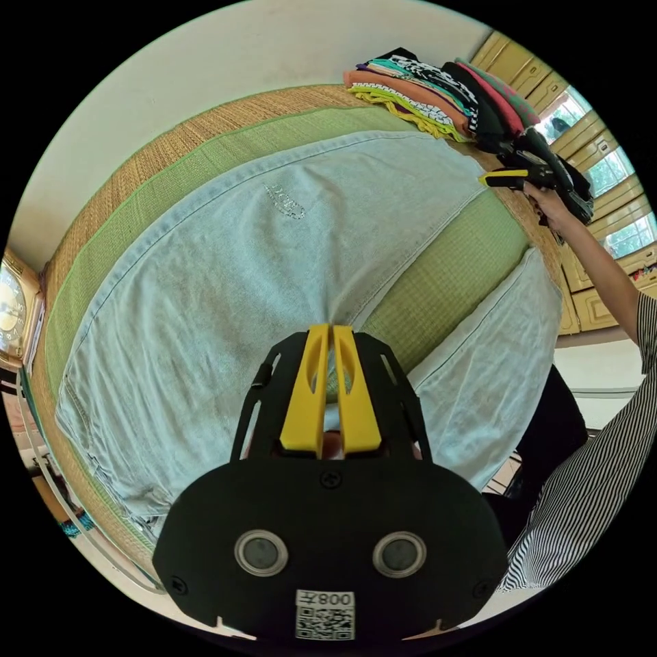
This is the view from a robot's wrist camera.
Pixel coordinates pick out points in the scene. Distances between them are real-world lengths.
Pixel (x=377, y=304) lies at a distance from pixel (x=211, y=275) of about 20.2 centimeters.
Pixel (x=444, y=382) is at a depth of 21.8 centimeters.
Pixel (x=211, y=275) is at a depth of 19.5 centimeters.
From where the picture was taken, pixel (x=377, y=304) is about 22.6 centimeters away.
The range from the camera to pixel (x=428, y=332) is 23.4 centimeters.
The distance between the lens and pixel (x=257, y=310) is 19.9 centimeters.
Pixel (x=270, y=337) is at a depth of 19.7 centimeters.
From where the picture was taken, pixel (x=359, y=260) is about 22.5 centimeters away.
